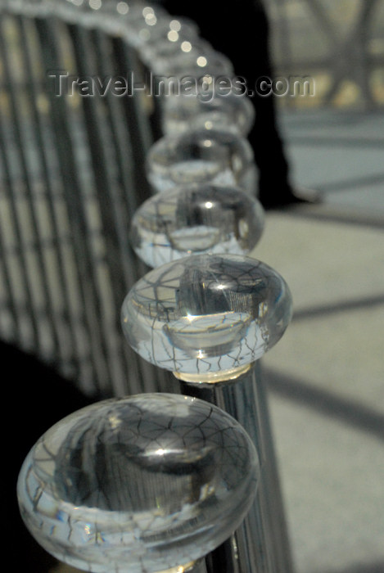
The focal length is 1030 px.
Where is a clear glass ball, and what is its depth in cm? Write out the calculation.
Pixel: (207, 313)
Endpoints: (124, 327), (291, 302)
Apparent span = √((291 - 124)² + (327 - 302)²) = 169 px
Real span ≈ 10.0 cm
Distance = focal length × real span / apparent span = 1030 × 10.0 / 169 = 60.9 cm
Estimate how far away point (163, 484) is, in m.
0.542
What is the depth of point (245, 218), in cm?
72.5
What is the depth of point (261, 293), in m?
0.613
